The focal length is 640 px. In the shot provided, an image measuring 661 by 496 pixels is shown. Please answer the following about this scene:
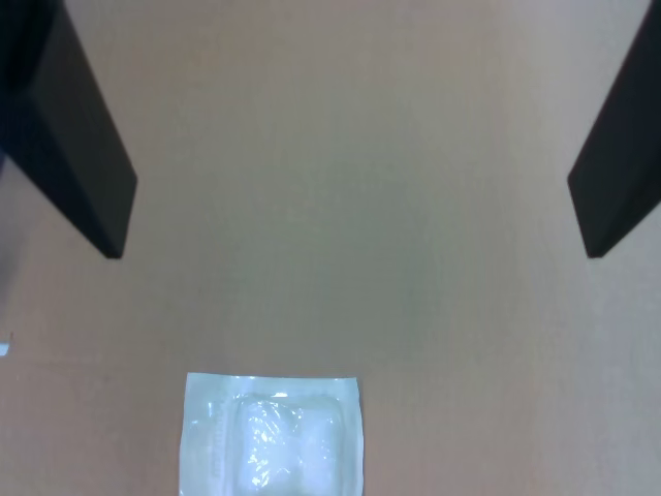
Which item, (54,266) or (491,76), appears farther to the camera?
(491,76)

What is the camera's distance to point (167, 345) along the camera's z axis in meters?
0.33

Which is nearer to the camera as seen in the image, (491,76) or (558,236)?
(558,236)

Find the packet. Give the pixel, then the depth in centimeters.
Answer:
(272, 440), 28.0 centimeters

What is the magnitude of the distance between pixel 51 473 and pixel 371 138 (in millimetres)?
253

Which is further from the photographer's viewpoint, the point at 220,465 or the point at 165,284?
the point at 165,284

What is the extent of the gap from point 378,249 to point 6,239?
207 mm

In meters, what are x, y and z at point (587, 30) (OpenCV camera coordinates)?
(0.176, -0.150, 0.447)

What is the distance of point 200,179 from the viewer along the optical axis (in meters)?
0.38

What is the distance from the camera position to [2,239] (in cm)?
35.8

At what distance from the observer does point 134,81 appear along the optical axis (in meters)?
0.41

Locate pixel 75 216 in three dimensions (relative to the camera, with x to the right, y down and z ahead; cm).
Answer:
(-4.0, -0.5, 10.1)

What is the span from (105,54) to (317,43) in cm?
13.9

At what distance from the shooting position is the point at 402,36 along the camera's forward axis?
438 millimetres

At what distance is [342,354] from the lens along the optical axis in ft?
1.10

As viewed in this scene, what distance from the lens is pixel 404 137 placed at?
40.0cm

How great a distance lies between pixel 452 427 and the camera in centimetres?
32.1

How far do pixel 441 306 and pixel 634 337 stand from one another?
0.341ft
